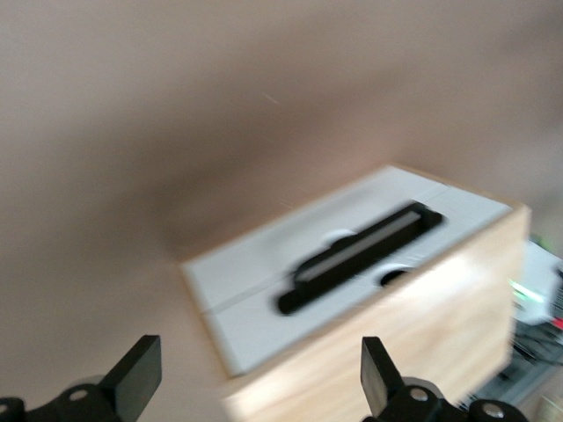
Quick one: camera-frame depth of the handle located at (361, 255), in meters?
It's about 0.346 m away.
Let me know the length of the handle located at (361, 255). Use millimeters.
196 mm.
